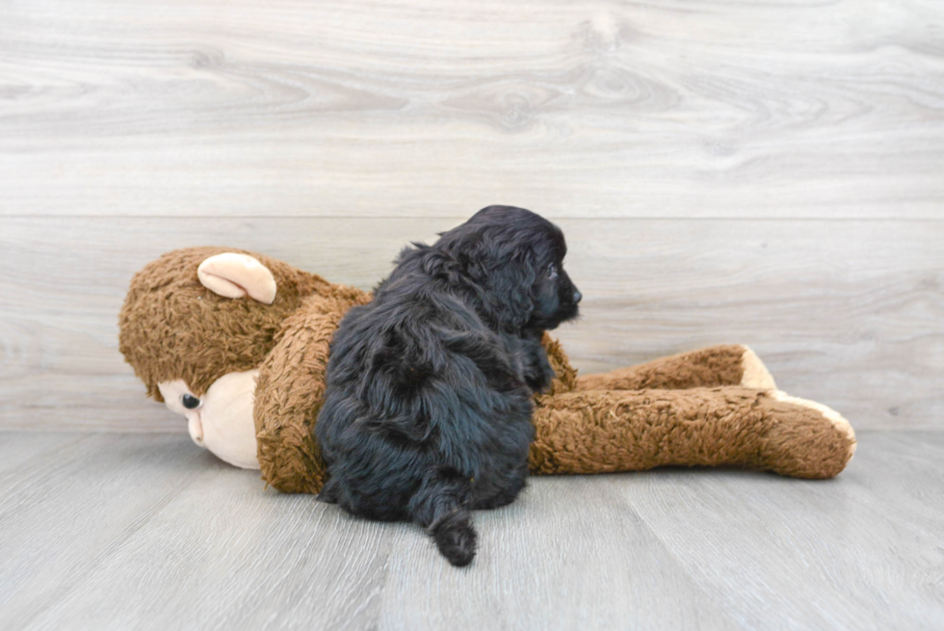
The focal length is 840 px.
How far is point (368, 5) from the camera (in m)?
0.92
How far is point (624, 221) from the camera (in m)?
0.95
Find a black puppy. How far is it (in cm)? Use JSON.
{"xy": [445, 377], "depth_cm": 65.7}
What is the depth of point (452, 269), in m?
0.72
